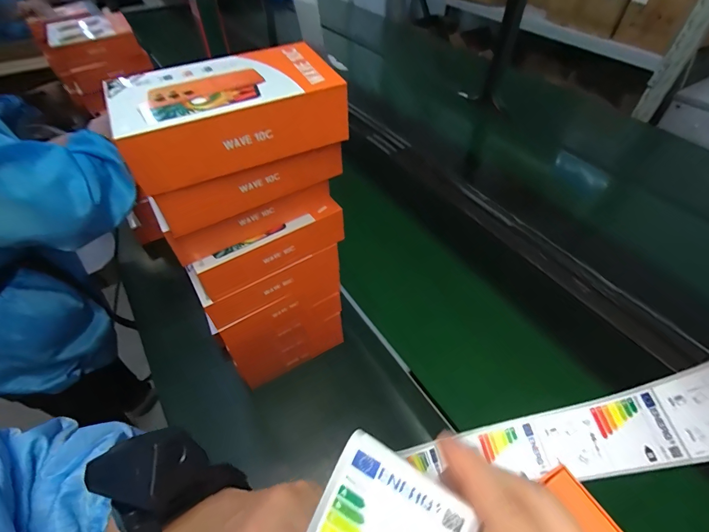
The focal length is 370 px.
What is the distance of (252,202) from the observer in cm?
37.4

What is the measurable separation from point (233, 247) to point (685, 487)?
3.302 feet

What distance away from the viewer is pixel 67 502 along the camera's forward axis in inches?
8.72

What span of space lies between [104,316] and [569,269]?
1.039 m

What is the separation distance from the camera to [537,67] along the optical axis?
1859mm

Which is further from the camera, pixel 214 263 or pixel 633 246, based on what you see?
pixel 633 246

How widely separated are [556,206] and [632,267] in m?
0.521

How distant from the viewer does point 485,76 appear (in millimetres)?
1311

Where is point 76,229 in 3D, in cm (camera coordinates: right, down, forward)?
(-40.1, -5.2, 53.2)

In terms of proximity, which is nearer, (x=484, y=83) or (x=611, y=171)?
(x=484, y=83)

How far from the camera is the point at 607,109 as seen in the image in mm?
1868

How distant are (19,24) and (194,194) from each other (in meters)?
1.349

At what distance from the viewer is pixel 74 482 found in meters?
0.229

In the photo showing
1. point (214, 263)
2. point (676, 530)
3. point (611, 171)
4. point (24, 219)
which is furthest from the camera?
point (611, 171)

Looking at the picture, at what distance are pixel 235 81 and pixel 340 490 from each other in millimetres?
310

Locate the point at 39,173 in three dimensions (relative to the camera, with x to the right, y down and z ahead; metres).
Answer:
(-0.416, -0.122, 0.487)

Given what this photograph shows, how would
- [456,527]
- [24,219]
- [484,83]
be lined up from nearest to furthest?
[456,527] < [24,219] < [484,83]

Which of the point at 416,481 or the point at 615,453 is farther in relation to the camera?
the point at 615,453

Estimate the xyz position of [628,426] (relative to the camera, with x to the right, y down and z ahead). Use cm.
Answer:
(21.5, 12.6, 28.9)

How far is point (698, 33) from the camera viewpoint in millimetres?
1485

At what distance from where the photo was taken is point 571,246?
2.228 metres

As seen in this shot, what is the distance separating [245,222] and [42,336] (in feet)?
1.721

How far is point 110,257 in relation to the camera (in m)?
0.809
